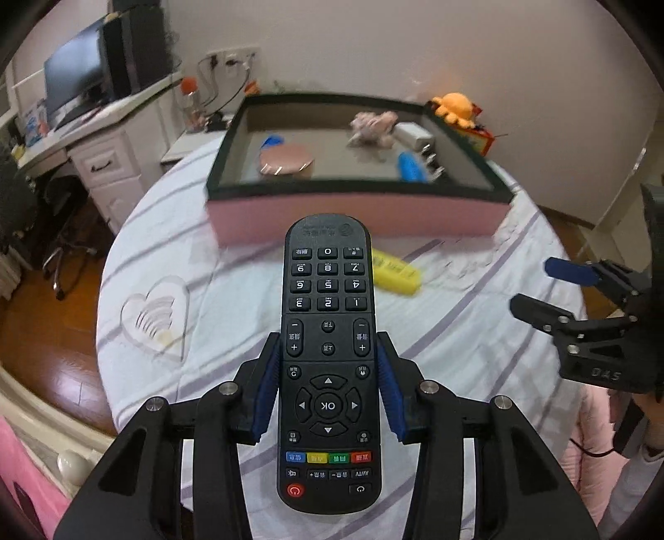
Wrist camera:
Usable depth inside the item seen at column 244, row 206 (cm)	5.1
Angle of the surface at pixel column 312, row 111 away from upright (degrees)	16
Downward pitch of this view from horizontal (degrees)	54
